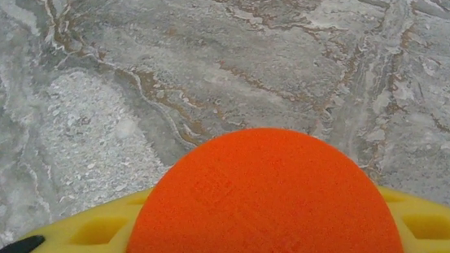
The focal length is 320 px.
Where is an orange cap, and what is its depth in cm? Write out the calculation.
Position in the image: (264, 200)
Edges: (146, 202), (384, 202)
Span in the image = 384 - 146 = 238 px
Physical span ≈ 4.7 cm
Distance = focal length × physical span / span in the image = 320 × 4.7 / 238 = 6.3 cm
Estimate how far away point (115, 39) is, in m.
0.224
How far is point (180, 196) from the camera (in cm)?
6.3
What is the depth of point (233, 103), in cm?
19.5
